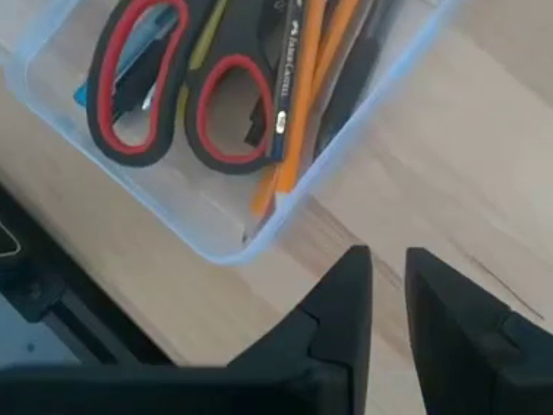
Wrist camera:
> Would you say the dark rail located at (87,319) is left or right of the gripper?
left
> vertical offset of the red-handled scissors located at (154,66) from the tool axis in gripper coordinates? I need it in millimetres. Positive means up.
35
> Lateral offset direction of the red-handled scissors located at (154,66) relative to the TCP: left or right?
left
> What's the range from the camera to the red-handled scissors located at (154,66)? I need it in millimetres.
199
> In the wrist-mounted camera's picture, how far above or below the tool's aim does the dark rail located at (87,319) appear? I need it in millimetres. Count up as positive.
-69
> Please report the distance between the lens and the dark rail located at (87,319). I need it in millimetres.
204
